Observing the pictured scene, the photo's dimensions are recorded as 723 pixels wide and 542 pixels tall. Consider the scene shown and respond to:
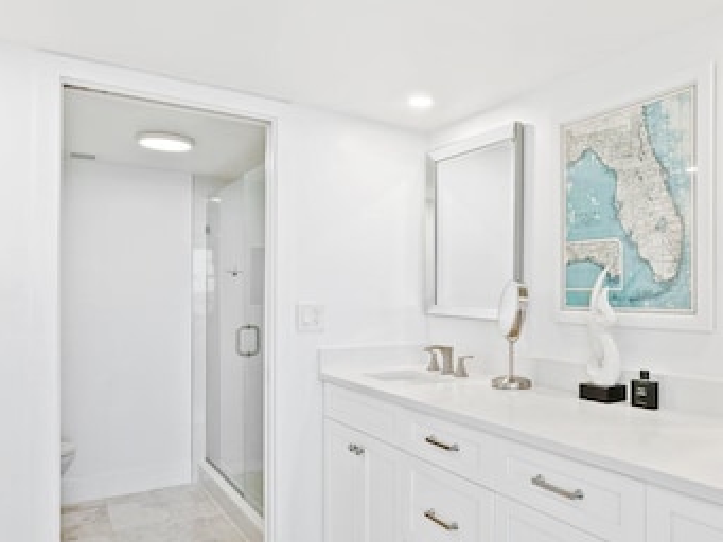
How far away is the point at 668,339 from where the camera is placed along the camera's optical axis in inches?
69.4

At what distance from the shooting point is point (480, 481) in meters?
1.63

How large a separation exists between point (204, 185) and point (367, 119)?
1.70 metres

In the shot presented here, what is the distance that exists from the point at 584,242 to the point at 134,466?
3.13 m

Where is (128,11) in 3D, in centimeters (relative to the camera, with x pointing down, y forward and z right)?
(-74, 195, -65)

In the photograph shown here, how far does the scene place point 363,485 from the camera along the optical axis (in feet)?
7.41

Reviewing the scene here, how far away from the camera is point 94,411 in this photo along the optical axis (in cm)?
384

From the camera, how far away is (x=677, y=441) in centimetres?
132

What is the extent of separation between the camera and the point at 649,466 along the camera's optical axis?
112 centimetres

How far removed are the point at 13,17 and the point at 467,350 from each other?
1.94 metres

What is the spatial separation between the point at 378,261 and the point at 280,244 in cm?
47

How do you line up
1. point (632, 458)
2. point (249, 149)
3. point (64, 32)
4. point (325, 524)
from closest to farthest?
point (632, 458) < point (64, 32) < point (325, 524) < point (249, 149)

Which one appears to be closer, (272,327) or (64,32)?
(64,32)

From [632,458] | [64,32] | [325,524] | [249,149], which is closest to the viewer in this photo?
[632,458]

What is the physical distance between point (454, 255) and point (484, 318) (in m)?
0.36

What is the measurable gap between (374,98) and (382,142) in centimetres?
34

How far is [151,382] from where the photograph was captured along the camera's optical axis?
3991 millimetres

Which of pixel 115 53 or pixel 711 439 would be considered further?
pixel 115 53

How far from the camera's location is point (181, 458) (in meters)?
4.00

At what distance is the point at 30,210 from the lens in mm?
2207

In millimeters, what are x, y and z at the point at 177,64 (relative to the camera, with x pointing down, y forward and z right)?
(-717, 2343, -629)

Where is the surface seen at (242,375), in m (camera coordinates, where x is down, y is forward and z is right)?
(0.62, 3.56, -0.66)

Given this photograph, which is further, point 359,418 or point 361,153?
point 361,153
